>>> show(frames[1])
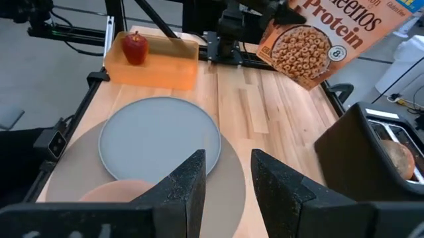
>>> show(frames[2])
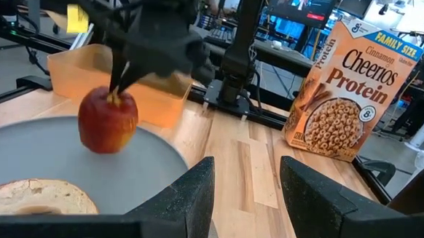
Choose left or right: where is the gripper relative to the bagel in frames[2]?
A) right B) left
A
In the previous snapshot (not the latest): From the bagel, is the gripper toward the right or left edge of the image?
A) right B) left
B
